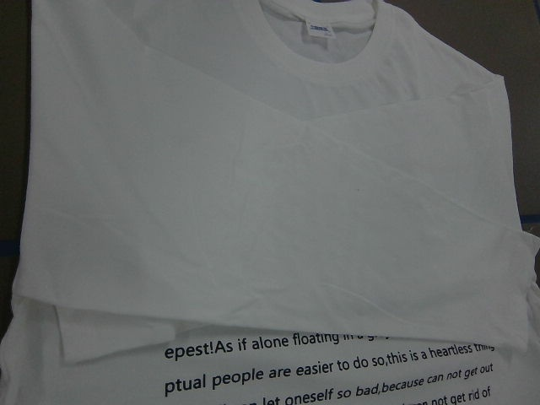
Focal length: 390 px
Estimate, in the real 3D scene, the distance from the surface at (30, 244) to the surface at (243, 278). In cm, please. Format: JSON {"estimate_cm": 14.7}
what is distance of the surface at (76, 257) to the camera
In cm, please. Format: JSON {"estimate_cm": 26.3}
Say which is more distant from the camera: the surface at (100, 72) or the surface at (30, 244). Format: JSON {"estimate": "surface at (100, 72)"}
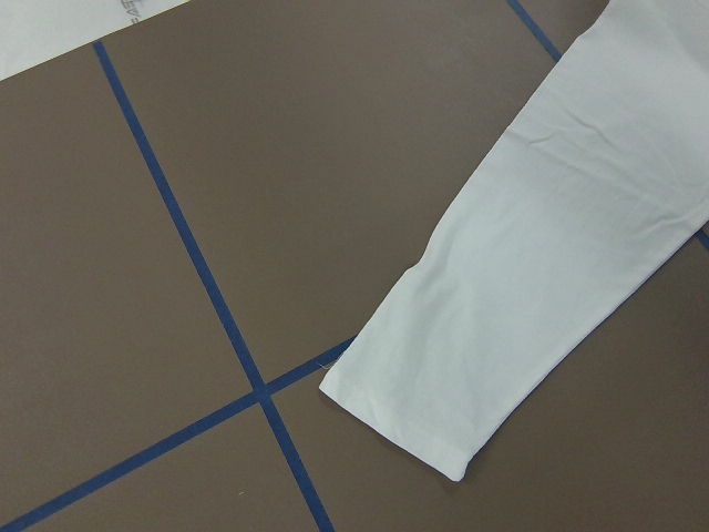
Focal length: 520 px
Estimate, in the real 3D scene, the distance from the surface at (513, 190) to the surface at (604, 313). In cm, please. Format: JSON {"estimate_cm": 13.2}
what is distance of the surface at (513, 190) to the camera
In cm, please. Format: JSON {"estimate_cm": 47.1}
